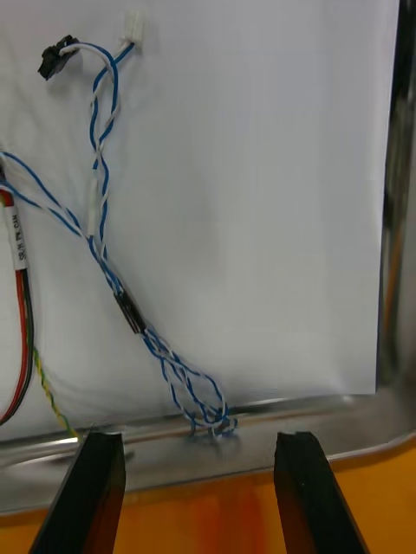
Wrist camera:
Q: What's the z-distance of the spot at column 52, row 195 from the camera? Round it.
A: 12 centimetres.
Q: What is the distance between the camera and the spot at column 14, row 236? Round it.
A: 13 centimetres, roughly.
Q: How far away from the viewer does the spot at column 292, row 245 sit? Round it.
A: The spot at column 292, row 245 sits about 13 centimetres away.
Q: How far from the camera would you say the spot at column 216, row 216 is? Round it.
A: Close to 13 centimetres.
